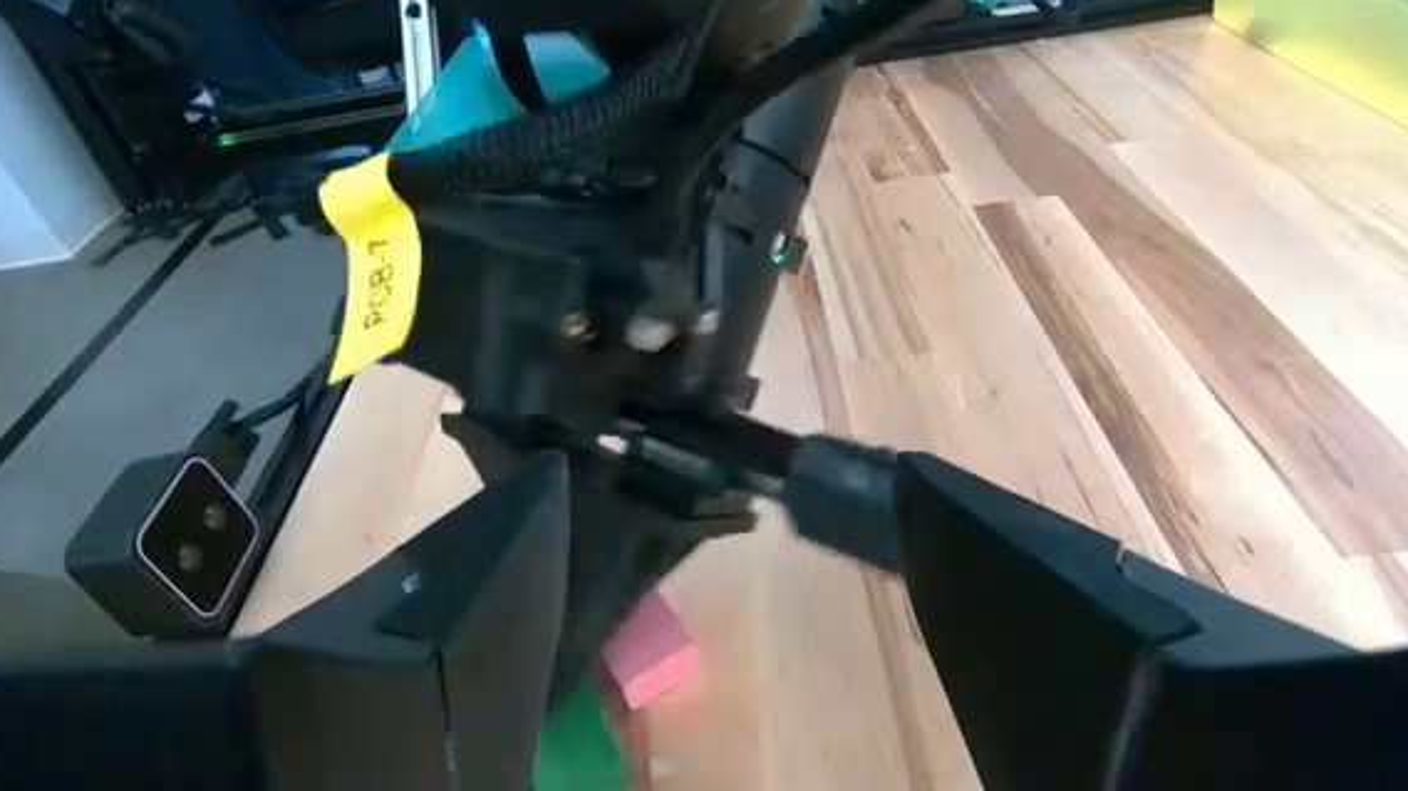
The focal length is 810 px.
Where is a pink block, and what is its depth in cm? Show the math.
Location: (650, 653)
Opposite edges: (613, 673), (683, 626)
Size in pixels = √((683 − 613)² + (673 − 626)²) = 84 px
Physical size ≈ 2.4 cm
Distance from the camera = focal length × physical size / size in pixels = 810 × 2.4 / 84 = 23.1 cm
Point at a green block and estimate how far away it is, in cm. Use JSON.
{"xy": [578, 757], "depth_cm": 21.2}
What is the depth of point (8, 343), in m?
2.345
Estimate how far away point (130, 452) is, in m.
1.822
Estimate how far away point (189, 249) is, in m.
2.660
